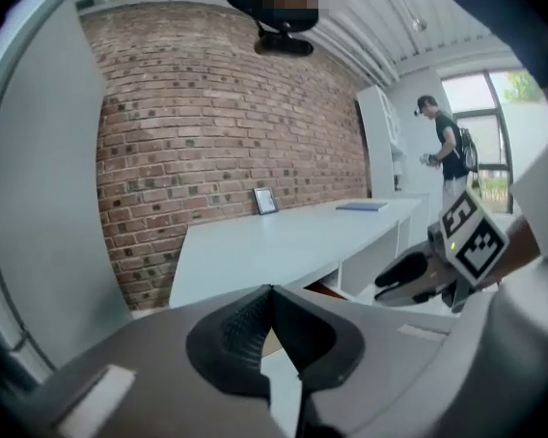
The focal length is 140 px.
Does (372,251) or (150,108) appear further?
(372,251)

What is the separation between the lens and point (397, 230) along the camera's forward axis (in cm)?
56.5

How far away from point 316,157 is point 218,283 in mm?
1053

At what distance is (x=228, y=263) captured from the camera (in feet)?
0.791

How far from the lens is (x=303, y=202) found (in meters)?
0.963

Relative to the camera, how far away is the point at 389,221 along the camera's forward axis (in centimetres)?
38.8

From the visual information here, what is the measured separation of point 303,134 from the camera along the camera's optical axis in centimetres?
91.3

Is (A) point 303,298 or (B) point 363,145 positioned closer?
(A) point 303,298

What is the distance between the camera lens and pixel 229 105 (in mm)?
636

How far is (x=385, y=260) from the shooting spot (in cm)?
63.2

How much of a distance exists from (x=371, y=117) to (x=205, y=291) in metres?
1.855

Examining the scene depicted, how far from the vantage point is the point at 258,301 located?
0.093 meters

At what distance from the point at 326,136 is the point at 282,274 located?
119.2 cm

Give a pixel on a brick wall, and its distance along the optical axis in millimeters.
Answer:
(200,117), 574 millimeters

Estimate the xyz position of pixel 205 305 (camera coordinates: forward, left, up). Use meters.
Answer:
(0.073, 0.039, -0.051)

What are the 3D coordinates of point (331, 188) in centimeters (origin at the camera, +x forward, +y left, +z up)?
(110.6, -46.0, 24.3)

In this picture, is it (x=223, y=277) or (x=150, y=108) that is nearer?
(x=223, y=277)

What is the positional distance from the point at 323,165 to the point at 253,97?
0.678 meters
